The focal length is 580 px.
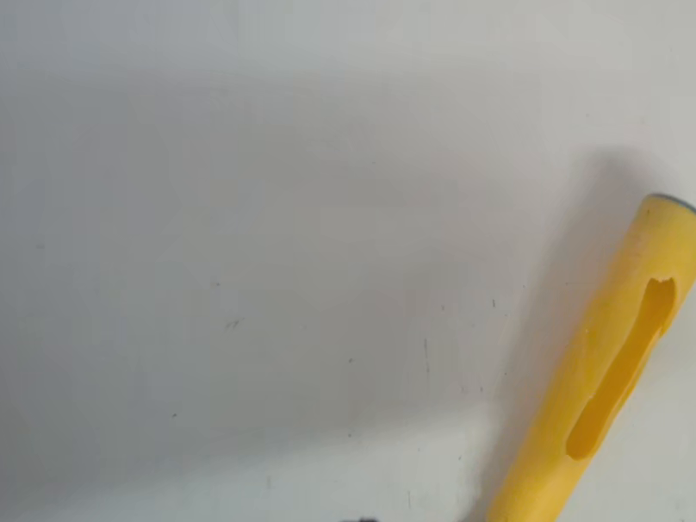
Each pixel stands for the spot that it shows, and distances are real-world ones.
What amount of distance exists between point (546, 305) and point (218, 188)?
11.1 cm

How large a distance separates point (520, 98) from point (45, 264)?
0.155 meters

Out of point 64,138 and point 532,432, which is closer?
point 532,432

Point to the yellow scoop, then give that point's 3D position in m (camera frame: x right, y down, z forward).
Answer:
(588, 370), at (0.071, 0.031, 0.163)

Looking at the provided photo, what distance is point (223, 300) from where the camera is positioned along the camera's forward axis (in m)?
0.193

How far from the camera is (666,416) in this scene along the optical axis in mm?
176

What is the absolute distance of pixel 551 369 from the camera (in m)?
0.182

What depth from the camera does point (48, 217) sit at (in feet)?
0.659

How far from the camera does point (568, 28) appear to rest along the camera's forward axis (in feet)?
0.687

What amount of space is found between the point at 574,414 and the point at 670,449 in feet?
0.143

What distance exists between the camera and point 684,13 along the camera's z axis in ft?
0.686

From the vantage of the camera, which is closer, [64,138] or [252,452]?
[252,452]

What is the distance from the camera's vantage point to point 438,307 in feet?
0.618

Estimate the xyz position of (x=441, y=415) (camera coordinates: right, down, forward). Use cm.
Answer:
(3.0, 4.5, 18.1)

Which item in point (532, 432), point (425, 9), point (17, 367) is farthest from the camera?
point (425, 9)

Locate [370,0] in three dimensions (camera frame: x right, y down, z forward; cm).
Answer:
(0.9, -9.0, 21.5)

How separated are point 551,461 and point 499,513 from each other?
20 mm

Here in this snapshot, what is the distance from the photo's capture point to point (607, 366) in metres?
0.161
